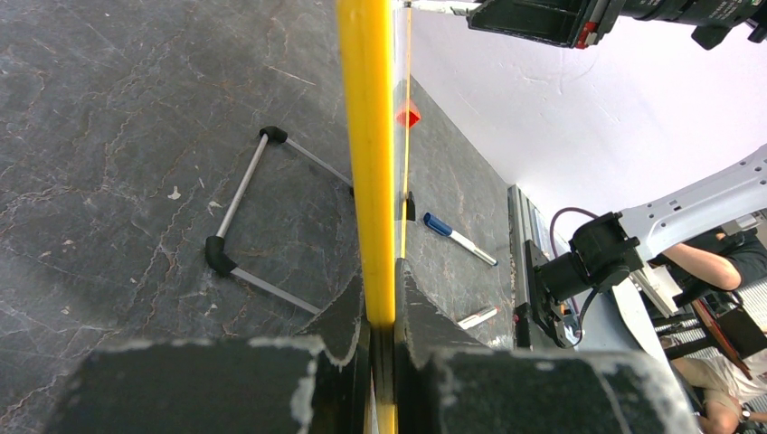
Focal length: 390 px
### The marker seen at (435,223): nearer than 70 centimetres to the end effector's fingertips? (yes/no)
Yes.

